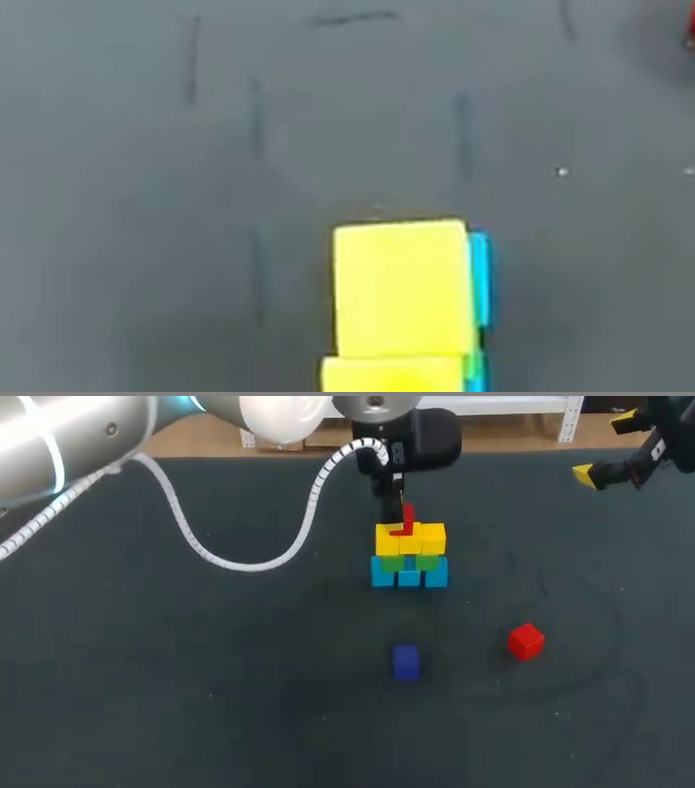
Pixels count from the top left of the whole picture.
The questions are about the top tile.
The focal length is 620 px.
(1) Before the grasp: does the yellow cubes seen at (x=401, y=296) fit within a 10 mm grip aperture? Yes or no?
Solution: no
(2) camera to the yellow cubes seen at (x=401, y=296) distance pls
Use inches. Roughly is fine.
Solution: 5 in
